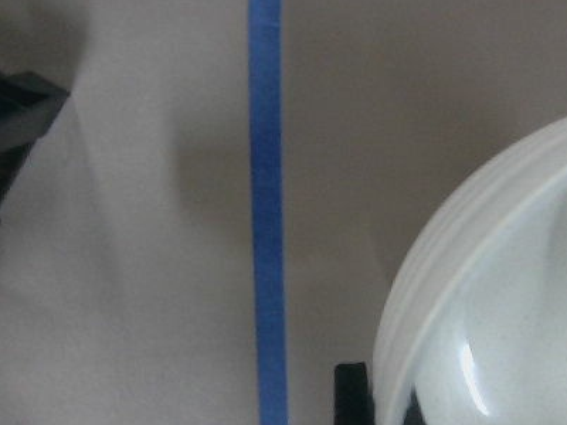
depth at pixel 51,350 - 22.4 cm
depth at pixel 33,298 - 21.8 cm
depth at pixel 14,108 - 16.1 cm
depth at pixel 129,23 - 19.5 cm
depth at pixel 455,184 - 21.6 cm
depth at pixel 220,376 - 23.1 cm
